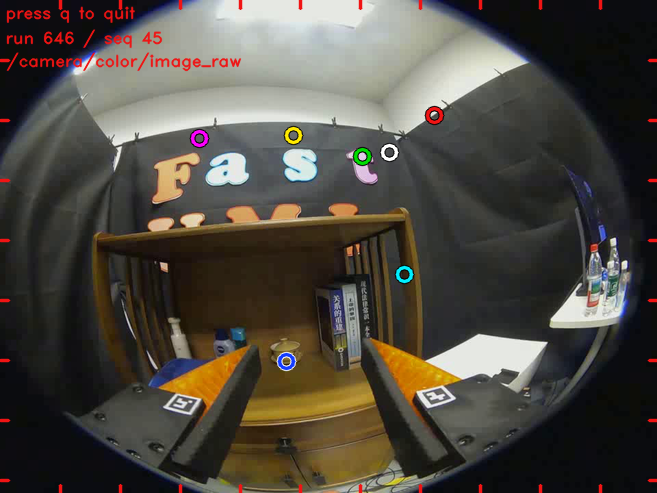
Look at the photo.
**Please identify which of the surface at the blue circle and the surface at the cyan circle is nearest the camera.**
the surface at the cyan circle

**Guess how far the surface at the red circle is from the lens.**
approx. 127.7 cm

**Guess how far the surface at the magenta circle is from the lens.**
approx. 111.5 cm

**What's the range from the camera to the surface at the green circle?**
approx. 150.7 cm

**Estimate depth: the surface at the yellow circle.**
approx. 136.3 cm

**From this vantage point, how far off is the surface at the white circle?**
approx. 164.3 cm

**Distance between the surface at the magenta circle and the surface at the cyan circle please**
approx. 148.4 cm

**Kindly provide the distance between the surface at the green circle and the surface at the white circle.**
approx. 31.9 cm

